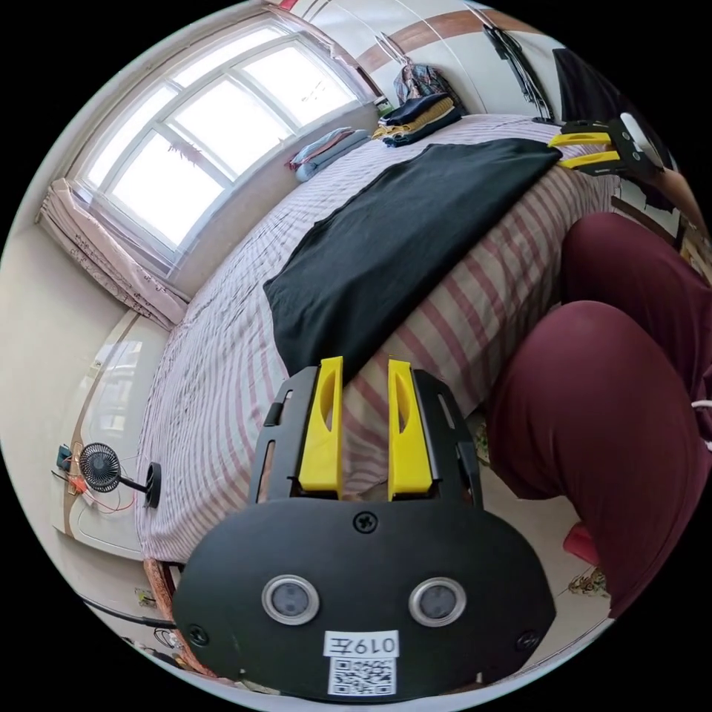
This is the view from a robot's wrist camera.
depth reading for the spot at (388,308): 206 mm
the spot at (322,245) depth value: 374 mm
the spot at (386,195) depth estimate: 342 mm
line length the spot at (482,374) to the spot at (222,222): 2267 mm
